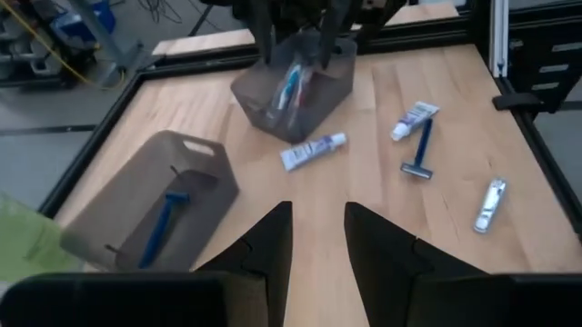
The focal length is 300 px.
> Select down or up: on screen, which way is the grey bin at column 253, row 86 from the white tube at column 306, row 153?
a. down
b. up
b.
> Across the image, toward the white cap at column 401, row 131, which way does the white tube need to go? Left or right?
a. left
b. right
b.
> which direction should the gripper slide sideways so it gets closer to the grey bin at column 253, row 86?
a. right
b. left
b.
